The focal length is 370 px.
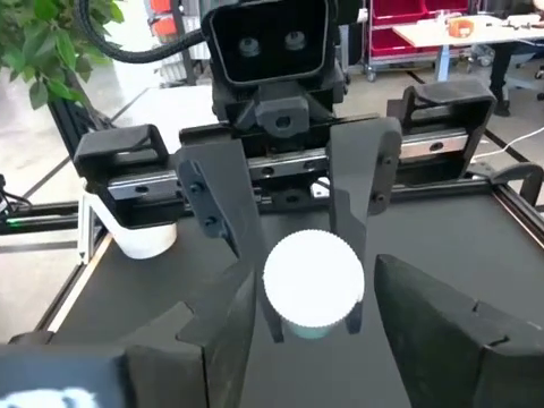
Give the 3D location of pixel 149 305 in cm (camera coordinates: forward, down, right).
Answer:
(52.1, 14.4, -17.5)

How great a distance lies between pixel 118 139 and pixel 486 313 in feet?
0.500

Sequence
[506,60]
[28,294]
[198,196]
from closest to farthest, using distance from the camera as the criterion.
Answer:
[198,196] < [28,294] < [506,60]

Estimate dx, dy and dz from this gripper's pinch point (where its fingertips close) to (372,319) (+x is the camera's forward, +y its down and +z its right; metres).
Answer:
(0.348, 0.126, 0.114)

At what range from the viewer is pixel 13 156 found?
10.542 ft

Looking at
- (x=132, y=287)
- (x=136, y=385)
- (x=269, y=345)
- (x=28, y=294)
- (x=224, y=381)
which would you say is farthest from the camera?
(x=28, y=294)

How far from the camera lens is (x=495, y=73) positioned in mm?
2884

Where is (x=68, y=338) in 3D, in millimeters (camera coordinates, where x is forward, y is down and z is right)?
(486, 179, -270)

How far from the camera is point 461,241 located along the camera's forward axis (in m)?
0.558

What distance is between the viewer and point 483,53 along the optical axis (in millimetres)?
3911

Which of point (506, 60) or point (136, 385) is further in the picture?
point (506, 60)

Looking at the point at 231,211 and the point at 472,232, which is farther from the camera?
the point at 472,232

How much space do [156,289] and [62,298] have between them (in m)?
0.145

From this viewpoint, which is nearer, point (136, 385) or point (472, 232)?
point (136, 385)

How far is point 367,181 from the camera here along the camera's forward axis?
0.149 m

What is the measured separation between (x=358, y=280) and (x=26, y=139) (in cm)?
422.2

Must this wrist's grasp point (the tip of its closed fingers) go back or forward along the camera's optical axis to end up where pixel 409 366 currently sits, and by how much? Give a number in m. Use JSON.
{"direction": "back", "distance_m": 0.027}

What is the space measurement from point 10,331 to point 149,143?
1961 mm

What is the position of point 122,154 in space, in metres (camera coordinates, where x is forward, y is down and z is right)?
(0.171, -0.023, -0.069)

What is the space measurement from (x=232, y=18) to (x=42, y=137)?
406.5cm

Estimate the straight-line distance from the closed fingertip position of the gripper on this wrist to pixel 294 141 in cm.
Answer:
8.4

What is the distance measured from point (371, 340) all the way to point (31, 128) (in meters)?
4.364

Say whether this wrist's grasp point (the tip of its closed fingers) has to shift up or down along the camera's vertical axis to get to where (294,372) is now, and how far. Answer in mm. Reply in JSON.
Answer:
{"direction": "down", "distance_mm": 170}

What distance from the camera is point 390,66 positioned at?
4.411m

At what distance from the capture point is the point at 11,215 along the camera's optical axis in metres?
0.733

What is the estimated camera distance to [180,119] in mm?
2291

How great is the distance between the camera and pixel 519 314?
0.437 m
